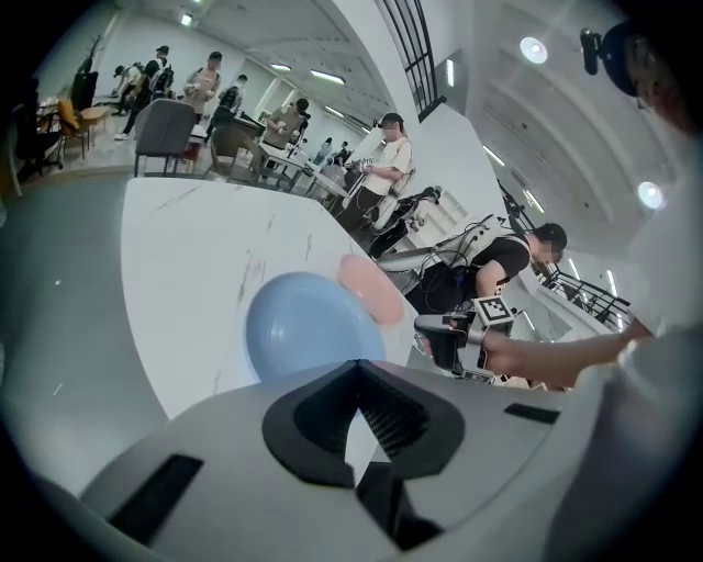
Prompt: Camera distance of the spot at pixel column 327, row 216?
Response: 70.8 centimeters

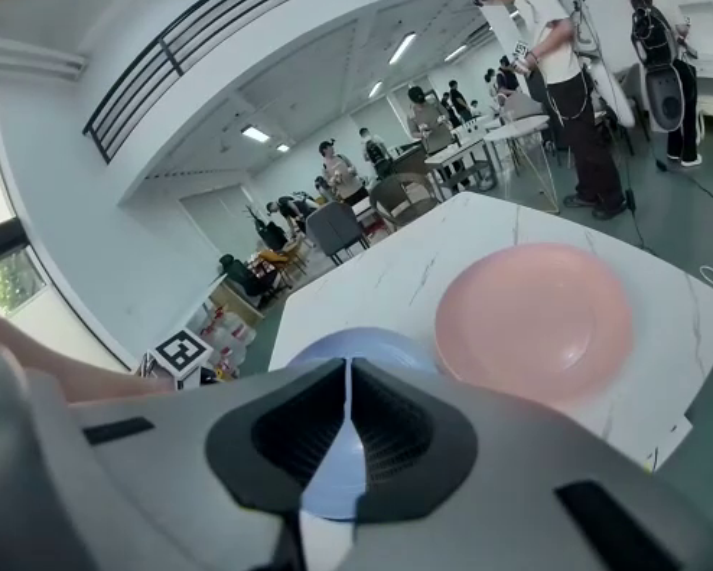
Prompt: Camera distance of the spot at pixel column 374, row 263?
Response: 60.7 centimeters

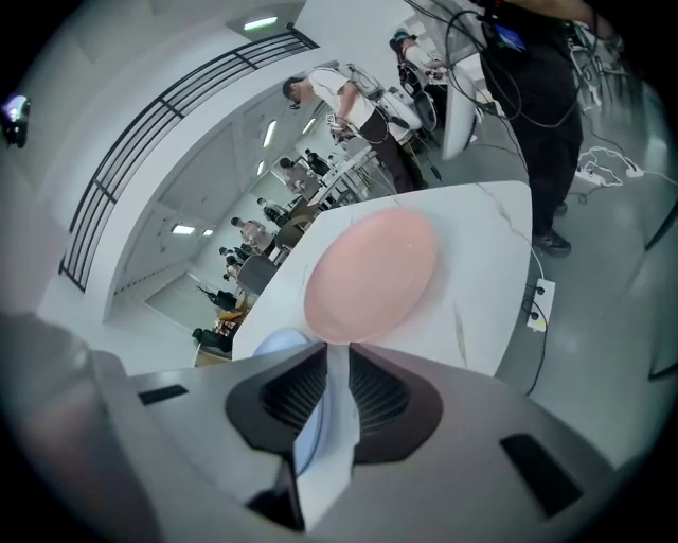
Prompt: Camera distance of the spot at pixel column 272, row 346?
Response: 28.9 centimeters

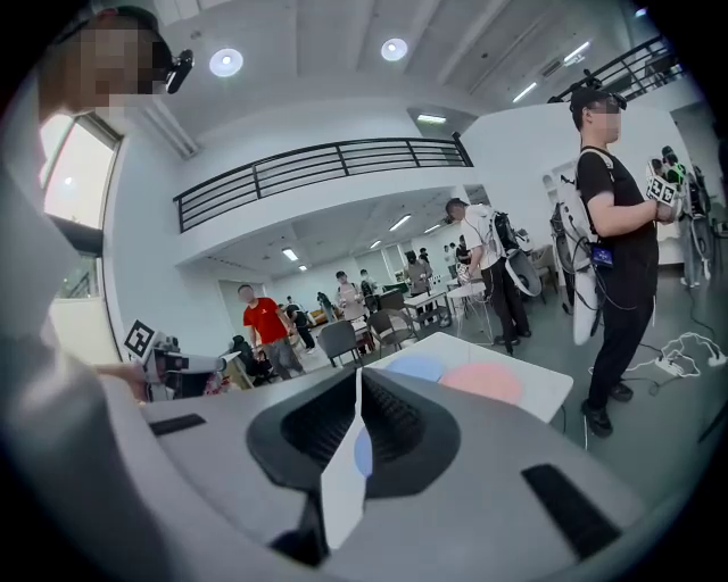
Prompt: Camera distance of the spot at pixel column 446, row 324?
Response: 253.8 centimeters

